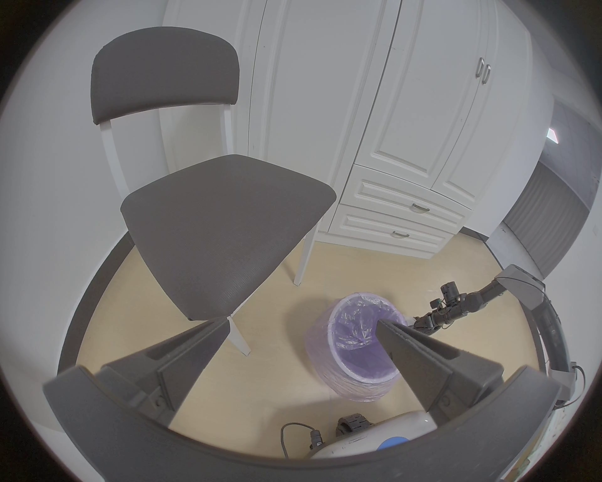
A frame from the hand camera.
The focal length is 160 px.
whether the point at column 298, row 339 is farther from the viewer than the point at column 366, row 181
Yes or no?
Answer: No.
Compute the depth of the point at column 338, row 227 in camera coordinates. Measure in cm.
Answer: 79.9 centimetres.
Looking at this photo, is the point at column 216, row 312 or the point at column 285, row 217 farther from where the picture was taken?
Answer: The point at column 285, row 217.
